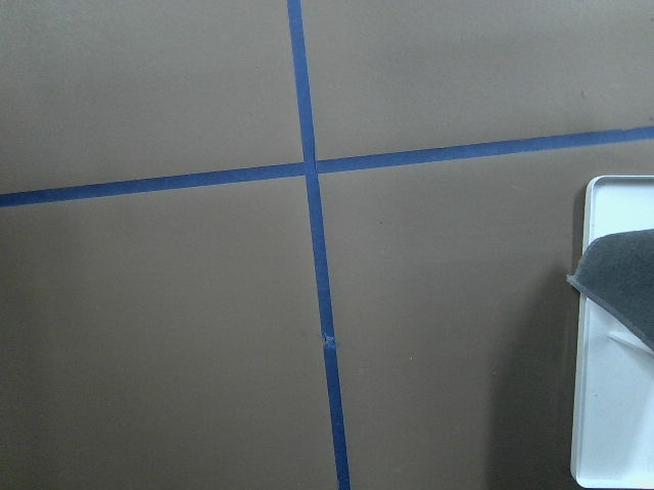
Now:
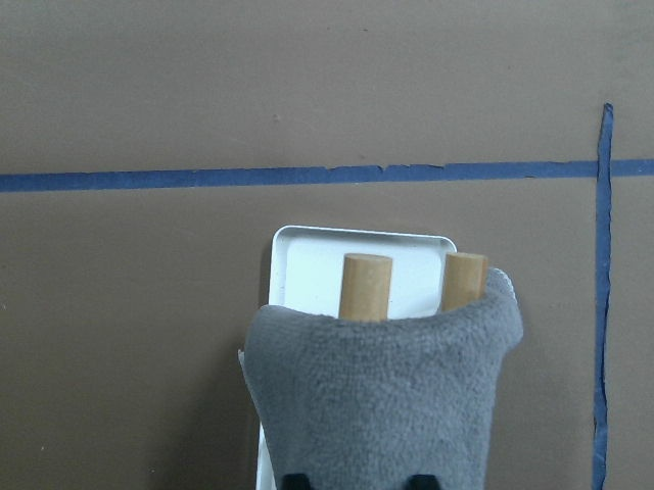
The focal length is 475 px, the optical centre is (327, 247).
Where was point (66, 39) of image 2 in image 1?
[424, 48]
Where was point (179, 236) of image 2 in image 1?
[511, 191]
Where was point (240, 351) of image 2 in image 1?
[569, 275]
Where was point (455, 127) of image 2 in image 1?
out of view
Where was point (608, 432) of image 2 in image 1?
out of view
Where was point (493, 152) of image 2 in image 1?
out of view
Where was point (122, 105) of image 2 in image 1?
[466, 94]
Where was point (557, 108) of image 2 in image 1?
out of view
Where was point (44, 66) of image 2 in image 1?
[408, 70]
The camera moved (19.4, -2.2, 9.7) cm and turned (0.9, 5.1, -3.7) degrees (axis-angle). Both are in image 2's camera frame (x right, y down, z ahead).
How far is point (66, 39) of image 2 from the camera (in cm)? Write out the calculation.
In image 1: (424, 48)
Lens distortion: small
Without the rotation = (424, 48) rotated by (-0.9, -5.1, 3.7) degrees = (392, 65)
Parallax in x = 392 − 66 = 326 px
Pixels from centre = 392 − 327 = 65 px
Depth = (focal length × move right − pixels from centre × move ahead) ÷ parallax = (475 × 19.4 − 65 × 9.7) ÷ 326 = (9215 − 630.5) ÷ 326 = 8584.5 ÷ 326 = 26.3 cm
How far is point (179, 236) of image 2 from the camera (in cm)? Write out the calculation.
In image 1: (511, 191)
Lens distortion: small
Without the rotation = (511, 191) rotated by (-0.9, -5.1, 3.7) degrees = (467, 210)
Parallax in x = 467 − 179 = 288 px
Pixels from centre = 467 − 327 = 140 px
Depth = (focal length × move right − pixels from centre × move ahead) ÷ parallax = (475 × 19.4 − 140 × 9.7) ÷ 288 = (9215 − 1358) ÷ 288 = 7857 ÷ 288 = 27.3 cm
